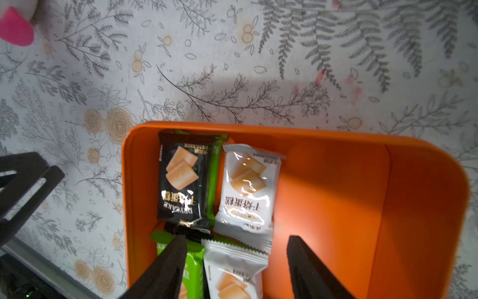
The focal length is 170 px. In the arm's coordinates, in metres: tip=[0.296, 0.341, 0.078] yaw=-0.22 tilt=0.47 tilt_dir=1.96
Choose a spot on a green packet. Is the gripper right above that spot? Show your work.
Green packet: pixel (192, 269)
Spot straight below the gripper: (252, 212)
Offset right in the image ≈ -0.046 m
Offset up in the image ≈ -0.045 m
Image right, in the arm's axes = (cos(yaw), sin(yaw)) = (cos(-0.22), sin(-0.22)) = (0.976, -0.218)
Image up, in the arm's axes = (-sin(yaw), cos(yaw)) = (0.218, 0.976)
Move = offset right · image right + offset up · image up = -0.046 · (0.976, -0.218) + (-0.045) · (0.218, 0.976) = (-0.055, -0.034) m
Target = tip + move = (0.296, 0.341) + (-0.055, -0.034) = (0.241, 0.307) m
Distance to move = √((-0.055)² + (-0.034)²) = 0.065 m
Lined up (within 0.02 m)? 0.065 ≥ 0.02, so no
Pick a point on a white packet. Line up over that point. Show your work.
White packet: pixel (249, 186)
Spot straight below the gripper: (252, 212)
Offset right in the image ≈ -0.002 m
Offset up in the image ≈ 0.020 m
Image right, in the arm's axes = (cos(yaw), sin(yaw)) = (cos(-0.22), sin(-0.22)) = (0.976, -0.218)
Image up, in the arm's axes = (-sin(yaw), cos(yaw)) = (0.218, 0.976)
Move = offset right · image right + offset up · image up = -0.002 · (0.976, -0.218) + 0.020 · (0.218, 0.976) = (0.002, 0.020) m
Target = tip + move = (0.296, 0.341) + (0.002, 0.020) = (0.298, 0.361) m
Distance to move = √(0.002² + 0.020²) = 0.02010 m
Lined up before the move (within 0.02 m)? 0.02010 ≥ 0.02, so no
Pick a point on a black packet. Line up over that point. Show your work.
Black packet: pixel (182, 179)
Spot straight below the gripper: (252, 212)
Offset right in the image ≈ -0.055 m
Offset up in the image ≈ 0.025 m
Image right, in the arm's axes = (cos(yaw), sin(yaw)) = (cos(-0.22), sin(-0.22)) = (0.976, -0.218)
Image up, in the arm's axes = (-sin(yaw), cos(yaw)) = (0.218, 0.976)
Move = offset right · image right + offset up · image up = -0.055 · (0.976, -0.218) + 0.025 · (0.218, 0.976) = (-0.048, 0.036) m
Target = tip + move = (0.296, 0.341) + (-0.048, 0.036) = (0.248, 0.377) m
Distance to move = √((-0.048)² + 0.036²) = 0.060 m
Lined up before the move (within 0.02 m)? 0.060 ≥ 0.02, so no
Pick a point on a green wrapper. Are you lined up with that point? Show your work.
Green wrapper: pixel (213, 176)
Spot straight below the gripper: (252, 212)
Offset right in the image ≈ -0.034 m
Offset up in the image ≈ 0.024 m
Image right, in the arm's axes = (cos(yaw), sin(yaw)) = (cos(-0.22), sin(-0.22)) = (0.976, -0.218)
Image up, in the arm's axes = (-sin(yaw), cos(yaw)) = (0.218, 0.976)
Move = offset right · image right + offset up · image up = -0.034 · (0.976, -0.218) + 0.024 · (0.218, 0.976) = (-0.028, 0.031) m
Target = tip + move = (0.296, 0.341) + (-0.028, 0.031) = (0.268, 0.372) m
Distance to move = √((-0.028)² + 0.031²) = 0.042 m
Lined up (within 0.02 m)? 0.042 ≥ 0.02, so no
